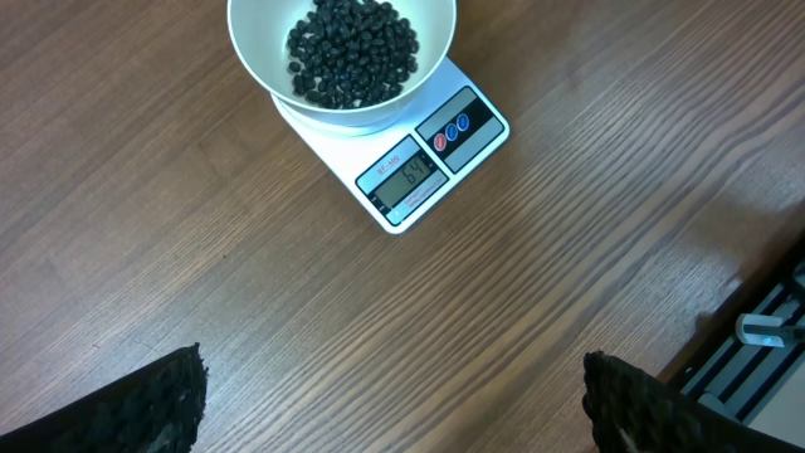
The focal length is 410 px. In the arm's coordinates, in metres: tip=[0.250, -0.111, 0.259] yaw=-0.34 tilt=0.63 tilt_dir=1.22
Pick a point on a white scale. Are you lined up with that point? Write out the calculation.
White scale: pixel (400, 165)
Going straight down, the gripper lands at: (400, 317)
Gap right in the image ≈ -0.001 m
Gap up in the image ≈ 0.133 m
Image right, in the arm's axes = (cos(yaw), sin(yaw)) = (cos(-0.34), sin(-0.34)) = (0.943, -0.333)
Image up, in the arm's axes = (-sin(yaw), cos(yaw)) = (0.333, 0.943)
Move = gap right × image right + gap up × image up = -0.001 × (0.943, -0.333) + 0.133 × (0.333, 0.943) = (0.043, 0.126) m
Target = tip + move = (0.250, -0.111) + (0.043, 0.126) = (0.293, 0.015) m
Length of the move = √(0.043² + 0.126²) = 0.133 m
Lined up (within 0.02 m)? 0.133 ≥ 0.02, so no
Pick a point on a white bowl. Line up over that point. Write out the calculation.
White bowl: pixel (264, 19)
Going straight down, the gripper lands at: (400, 317)
Gap right in the image ≈ -0.113 m
Gap up in the image ≈ 0.242 m
Image right, in the arm's axes = (cos(yaw), sin(yaw)) = (cos(-0.34), sin(-0.34)) = (0.943, -0.333)
Image up, in the arm's axes = (-sin(yaw), cos(yaw)) = (0.333, 0.943)
Move = gap right × image right + gap up × image up = -0.113 × (0.943, -0.333) + 0.242 × (0.333, 0.943) = (-0.026, 0.266) m
Target = tip + move = (0.250, -0.111) + (-0.026, 0.266) = (0.224, 0.155) m
Length of the move = √((-0.026)² + 0.266²) = 0.267 m
Lined up already (within 0.02 m)? 0.267 ≥ 0.02, so no
